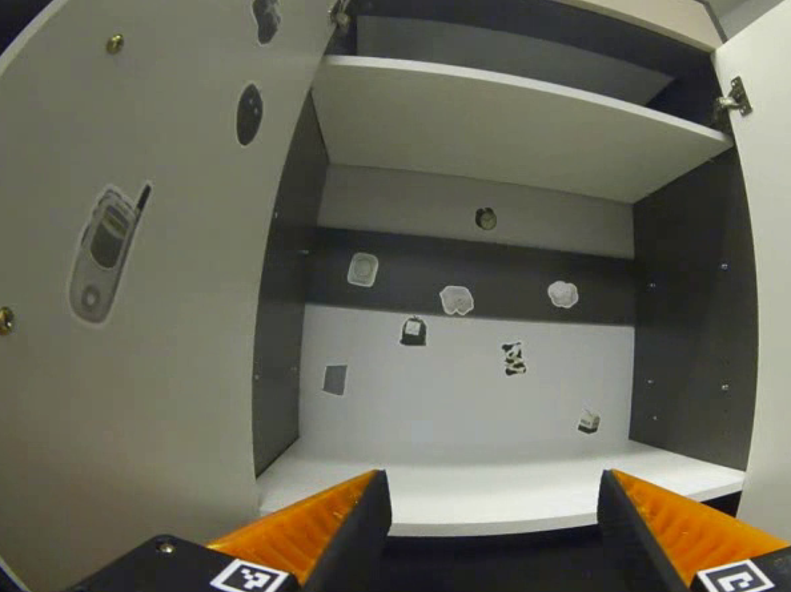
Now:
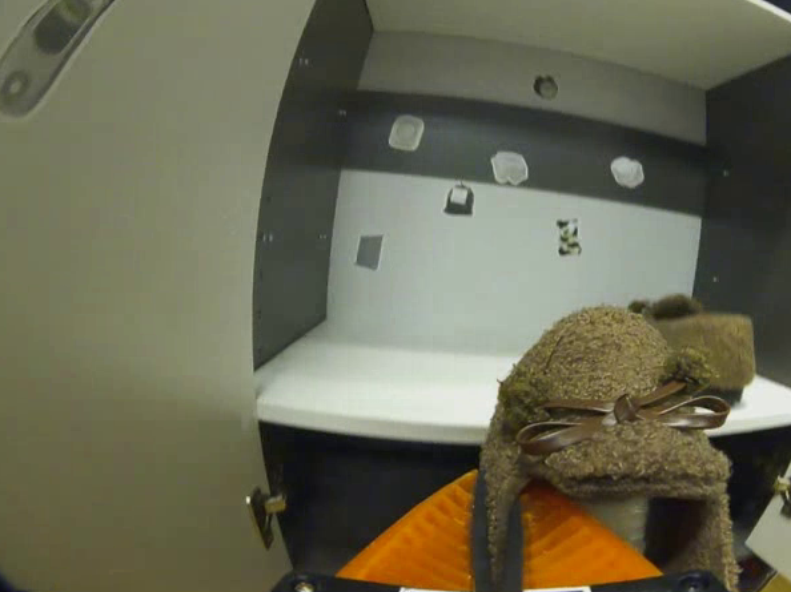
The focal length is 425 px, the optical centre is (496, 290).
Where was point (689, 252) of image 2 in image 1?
[625, 360]
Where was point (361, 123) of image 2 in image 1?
[321, 260]
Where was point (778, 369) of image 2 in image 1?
[711, 451]
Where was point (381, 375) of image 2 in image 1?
hidden
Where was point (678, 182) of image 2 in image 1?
[610, 299]
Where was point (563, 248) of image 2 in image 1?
[510, 368]
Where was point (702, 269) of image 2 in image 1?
[638, 374]
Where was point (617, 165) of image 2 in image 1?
[553, 289]
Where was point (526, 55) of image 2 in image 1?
[468, 187]
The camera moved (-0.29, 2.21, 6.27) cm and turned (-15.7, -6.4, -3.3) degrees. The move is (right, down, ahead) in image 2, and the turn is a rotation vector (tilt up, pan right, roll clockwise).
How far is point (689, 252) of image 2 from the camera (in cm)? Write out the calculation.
Same point in image 1: (625, 360)
Lens distortion: too large to triangulate
Estimated depth ≈ 55.2 cm
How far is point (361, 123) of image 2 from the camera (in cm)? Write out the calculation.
Same point in image 1: (321, 260)
Lens distortion: too large to triangulate
Estimated depth ≈ 47.0 cm
